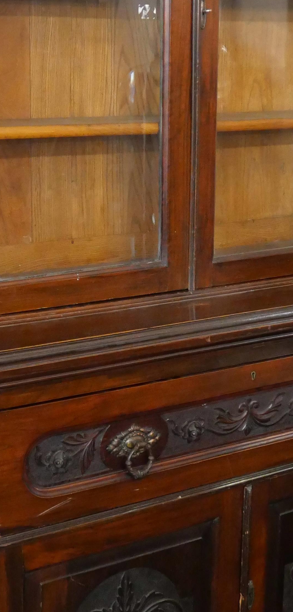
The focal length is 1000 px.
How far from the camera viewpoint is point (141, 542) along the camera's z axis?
1.62 meters

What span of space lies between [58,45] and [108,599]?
2.92 feet

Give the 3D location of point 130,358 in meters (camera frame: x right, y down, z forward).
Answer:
(-0.02, 0.08, 1.49)

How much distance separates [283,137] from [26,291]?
62 cm

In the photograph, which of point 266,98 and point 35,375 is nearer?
point 35,375

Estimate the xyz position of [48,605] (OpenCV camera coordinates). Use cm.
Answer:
(-15, 45, 154)

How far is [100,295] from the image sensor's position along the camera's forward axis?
5.33 ft

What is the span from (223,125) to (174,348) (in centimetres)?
45

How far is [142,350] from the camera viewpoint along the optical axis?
1.50 meters

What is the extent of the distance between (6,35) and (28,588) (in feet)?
2.74

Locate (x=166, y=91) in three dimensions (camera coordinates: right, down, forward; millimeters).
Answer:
(33, -352, 1626)

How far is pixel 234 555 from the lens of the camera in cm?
173

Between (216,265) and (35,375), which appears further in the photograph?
(216,265)

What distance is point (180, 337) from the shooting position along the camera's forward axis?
5.03 feet

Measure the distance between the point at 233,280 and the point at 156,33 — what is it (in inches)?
17.7

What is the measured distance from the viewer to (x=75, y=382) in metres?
1.46

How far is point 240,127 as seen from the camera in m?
1.78

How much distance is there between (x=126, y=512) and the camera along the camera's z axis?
1.57 m

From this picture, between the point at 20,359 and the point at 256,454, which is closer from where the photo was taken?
the point at 20,359

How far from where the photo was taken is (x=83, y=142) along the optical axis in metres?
1.66

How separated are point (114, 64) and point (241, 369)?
1.80 ft
